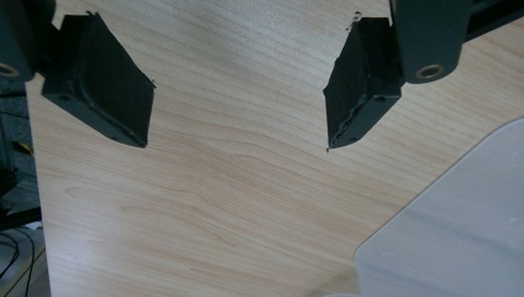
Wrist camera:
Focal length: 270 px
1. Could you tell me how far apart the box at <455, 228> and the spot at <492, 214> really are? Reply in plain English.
I get 25 mm.
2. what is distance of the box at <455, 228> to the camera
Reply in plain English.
204 mm, roughly.
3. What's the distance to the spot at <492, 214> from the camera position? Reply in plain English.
Roughly 192 mm.
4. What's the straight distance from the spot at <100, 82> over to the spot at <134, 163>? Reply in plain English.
Estimated: 128 mm.
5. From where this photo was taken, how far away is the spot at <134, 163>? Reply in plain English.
Roughly 188 mm.
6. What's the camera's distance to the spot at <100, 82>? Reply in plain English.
72 mm, roughly.
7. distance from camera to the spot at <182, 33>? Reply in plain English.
Approximately 133 mm.
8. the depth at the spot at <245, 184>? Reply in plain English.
That's 192 mm.
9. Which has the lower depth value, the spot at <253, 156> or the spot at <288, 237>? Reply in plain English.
The spot at <253, 156> is closer.
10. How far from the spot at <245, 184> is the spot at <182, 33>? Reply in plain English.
Around 106 mm, point to point.
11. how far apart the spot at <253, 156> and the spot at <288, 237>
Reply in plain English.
Best guess: 90 mm.
